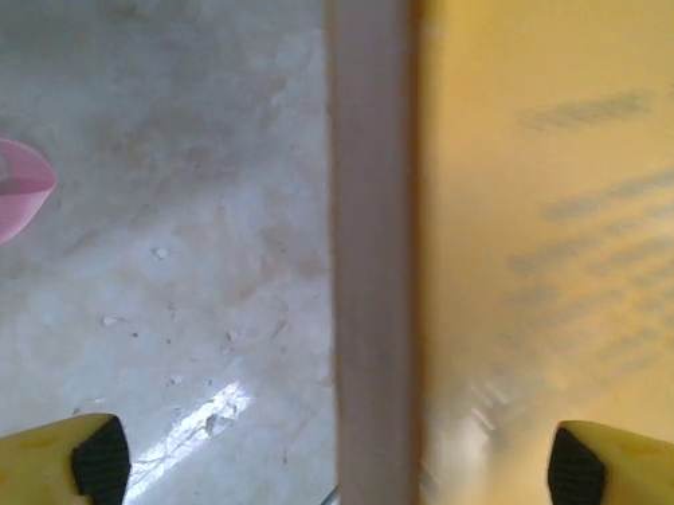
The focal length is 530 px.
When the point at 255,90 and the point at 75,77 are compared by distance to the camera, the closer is the point at 75,77.
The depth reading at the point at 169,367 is 32.1 centimeters.
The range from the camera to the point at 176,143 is 34.2 centimeters.
